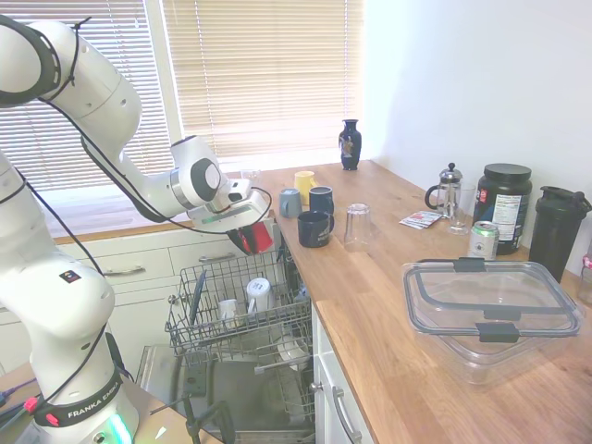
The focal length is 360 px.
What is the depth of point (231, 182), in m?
0.889
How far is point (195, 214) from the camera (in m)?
0.920
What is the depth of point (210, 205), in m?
0.867
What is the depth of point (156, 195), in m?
0.756
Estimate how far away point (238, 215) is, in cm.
90.9
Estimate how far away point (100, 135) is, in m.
0.594
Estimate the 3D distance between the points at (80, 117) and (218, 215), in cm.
40.8
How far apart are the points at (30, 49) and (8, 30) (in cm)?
2.6
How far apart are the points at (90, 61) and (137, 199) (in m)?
0.294
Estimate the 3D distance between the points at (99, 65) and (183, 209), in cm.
31.7
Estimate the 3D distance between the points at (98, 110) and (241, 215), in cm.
41.6
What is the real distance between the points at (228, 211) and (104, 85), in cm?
41.6
